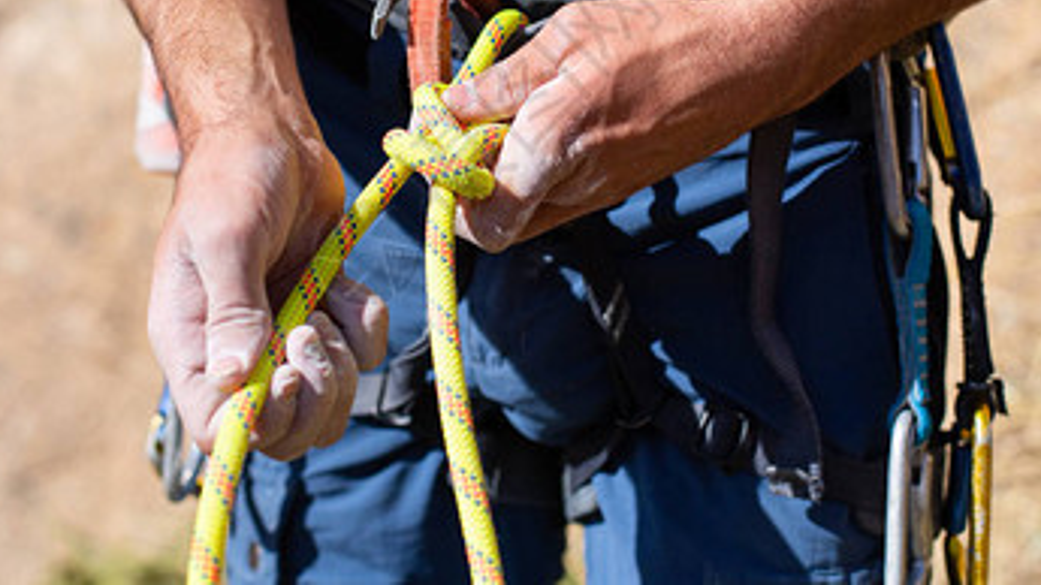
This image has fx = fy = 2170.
distance from camera to the black strap at (764, 272)? Use cm.
Answer:
108.6 cm
How far is point (209, 396) from me, looking through this camera? Use cm.
Answer:
93.3 cm
Now find how far point (761, 438) is from the black strap at (764, 272). Use cm.
Answer:
9.0 cm
